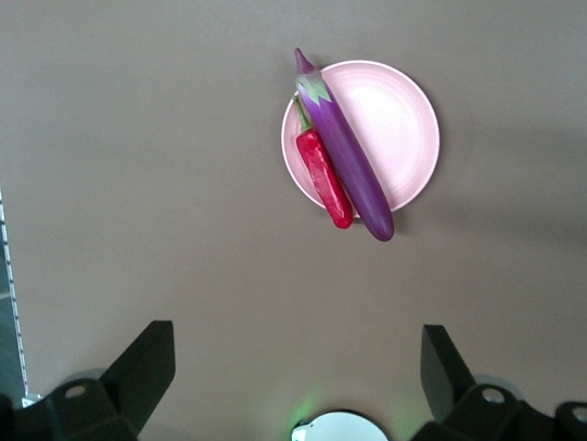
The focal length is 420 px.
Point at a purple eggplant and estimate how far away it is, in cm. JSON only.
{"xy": [356, 174], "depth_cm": 50.4}
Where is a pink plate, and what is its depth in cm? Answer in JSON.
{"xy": [390, 114], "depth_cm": 52.8}
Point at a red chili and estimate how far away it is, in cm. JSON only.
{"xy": [315, 155], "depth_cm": 52.8}
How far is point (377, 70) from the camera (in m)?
0.504
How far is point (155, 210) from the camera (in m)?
0.650
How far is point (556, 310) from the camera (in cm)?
55.6
